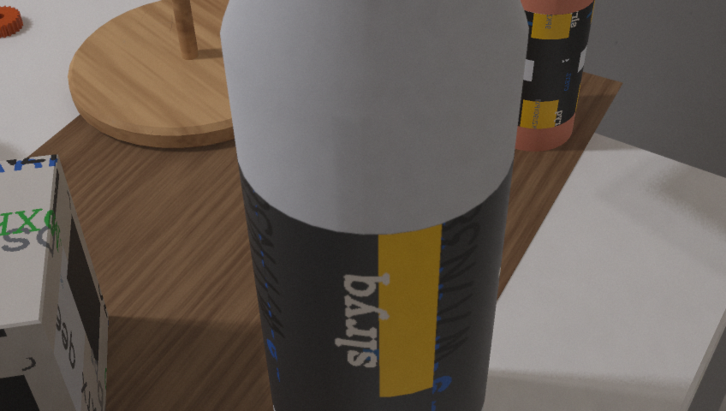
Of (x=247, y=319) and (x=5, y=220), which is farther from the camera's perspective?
(x=247, y=319)

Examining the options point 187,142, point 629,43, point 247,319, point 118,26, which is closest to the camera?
point 247,319

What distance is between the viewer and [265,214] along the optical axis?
0.242 meters

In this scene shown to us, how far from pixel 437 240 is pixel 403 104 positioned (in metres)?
0.045

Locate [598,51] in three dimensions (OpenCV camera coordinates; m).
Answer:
(0.206, -0.134, 0.818)

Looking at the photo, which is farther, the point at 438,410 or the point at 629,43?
the point at 629,43

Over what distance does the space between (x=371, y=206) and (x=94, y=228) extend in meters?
0.260

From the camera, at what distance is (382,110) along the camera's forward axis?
8.01 inches

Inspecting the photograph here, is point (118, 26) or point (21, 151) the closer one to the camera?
point (21, 151)

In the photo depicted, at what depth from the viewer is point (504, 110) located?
0.222m

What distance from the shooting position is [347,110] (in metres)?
0.204

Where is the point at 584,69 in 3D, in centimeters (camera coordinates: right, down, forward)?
(19.8, -12.2, 83.8)

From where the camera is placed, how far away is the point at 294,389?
28.9cm

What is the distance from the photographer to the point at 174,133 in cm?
48.0

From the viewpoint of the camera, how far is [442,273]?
0.244m

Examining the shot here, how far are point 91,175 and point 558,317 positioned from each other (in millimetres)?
242

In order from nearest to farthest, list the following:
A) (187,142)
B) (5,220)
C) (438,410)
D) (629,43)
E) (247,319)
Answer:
(438,410), (5,220), (247,319), (187,142), (629,43)

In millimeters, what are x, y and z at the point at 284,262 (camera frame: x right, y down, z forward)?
(-21, 15, 249)

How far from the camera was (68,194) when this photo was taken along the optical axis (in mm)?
355

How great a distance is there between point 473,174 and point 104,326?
0.223m

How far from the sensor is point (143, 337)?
1.306 ft

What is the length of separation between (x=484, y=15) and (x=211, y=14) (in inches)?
14.88

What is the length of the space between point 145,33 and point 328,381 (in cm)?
33.1
